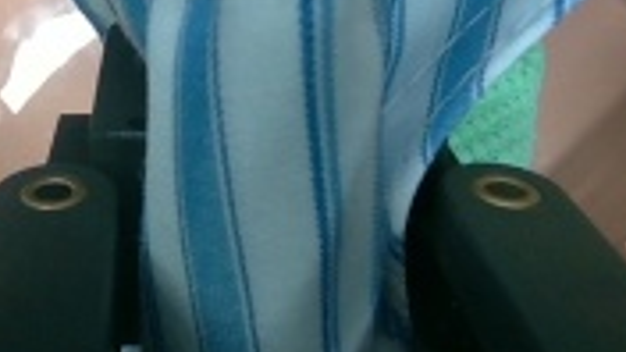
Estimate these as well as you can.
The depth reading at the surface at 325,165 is 6.8cm.
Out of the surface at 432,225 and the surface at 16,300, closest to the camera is the surface at 16,300.
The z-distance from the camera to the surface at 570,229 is 7.8cm.
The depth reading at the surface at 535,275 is 7.1cm.
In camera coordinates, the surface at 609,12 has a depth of 22.7cm.
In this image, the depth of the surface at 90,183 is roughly 7.7cm.
